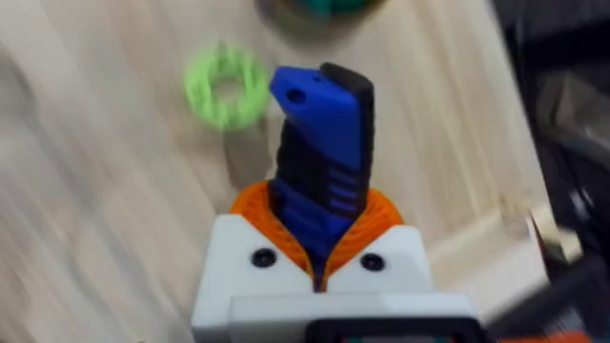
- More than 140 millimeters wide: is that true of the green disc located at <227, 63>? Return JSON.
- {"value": false}
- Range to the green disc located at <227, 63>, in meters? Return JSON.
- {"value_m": 0.368}
